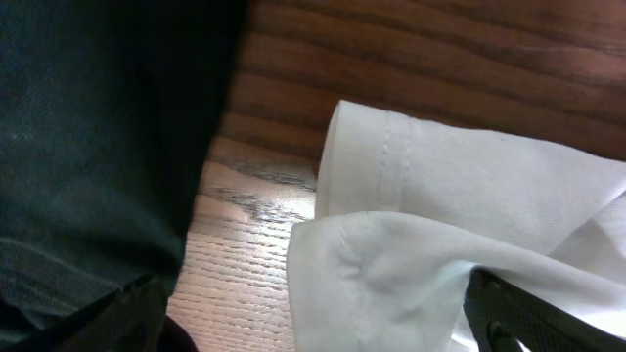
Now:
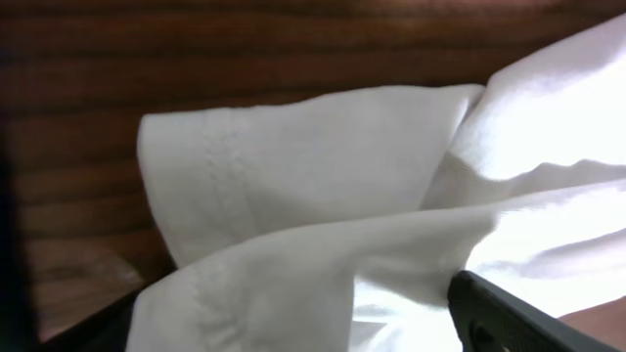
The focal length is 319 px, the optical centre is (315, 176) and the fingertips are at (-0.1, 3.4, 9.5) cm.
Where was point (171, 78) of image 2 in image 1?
[366, 78]
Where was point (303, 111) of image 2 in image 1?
[469, 138]
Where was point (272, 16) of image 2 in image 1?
[468, 53]
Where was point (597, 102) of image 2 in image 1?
out of view
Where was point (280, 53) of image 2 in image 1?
[461, 85]
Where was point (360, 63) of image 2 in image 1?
[529, 113]
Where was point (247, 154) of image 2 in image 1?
[416, 155]
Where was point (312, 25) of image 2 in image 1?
[499, 70]
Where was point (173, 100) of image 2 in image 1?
[360, 95]
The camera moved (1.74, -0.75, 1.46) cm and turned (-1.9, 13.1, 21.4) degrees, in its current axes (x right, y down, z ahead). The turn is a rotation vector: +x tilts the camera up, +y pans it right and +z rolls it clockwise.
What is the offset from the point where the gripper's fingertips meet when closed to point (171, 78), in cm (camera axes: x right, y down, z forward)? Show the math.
In image 1: (366, 78)
Lens distortion: small
Without the rotation = (366, 78) rotated by (1.9, -13.1, -21.4) degrees = (253, 68)
Shift in x = 253 - 171 = 82 px
Pixels from centre = 253 - 315 = -62 px
Depth = (focal length * move right - pixels from centre * move ahead) / shift = (319 * 1.74 - (-62) * 1.46) / 82 = (555.06 - (-90.52)) / 82 = 645.58 / 82 = 7.9 cm
Right of the camera = (x - centre x) * depth / focal length = (171 - 315) * 7.9 / 319 = -3.6 cm
Down from the camera = (y - centre y) * depth / focal length = (78 - 176) * 7.9 / 319 = -2.4 cm
From the fingertips = (right, down, depth) - fingertips = (-3.6, -2.4, 7.9) - (-0.1, 3.4, 9.5) = (-3.5, -5.8, -1.6) cm
Between the fingers? no
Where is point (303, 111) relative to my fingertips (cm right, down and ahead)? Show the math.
In image 1: (469, 138)
Lens distortion: small
Without the rotation = (469, 138) rotated by (1.9, -13.1, -21.4) degrees = (365, 93)
Shift in x = 365 - 303 = 62 px
Pixels from centre = 365 - 315 = 50 px
Depth = (focal length * move right - pixels from centre * move ahead) / shift = (319 * 1.74 - 50 * 1.46) / 62 = (555.06 - 73) / 62 = 482.06 / 62 = 7.8 cm
Right of the camera = (x - centre x) * depth / focal length = (303 - 315) * 7.8 / 319 = -0.3 cm
Down from the camera = (y - centre y) * depth / focal length = (111 - 176) * 7.8 / 319 = -1.6 cm
From the fingertips = (right, down, depth) - fingertips = (-0.3, -1.6, 7.8) - (-0.1, 3.4, 9.5) = (-0.2, -5.0, -1.7) cm
Between the fingers? no
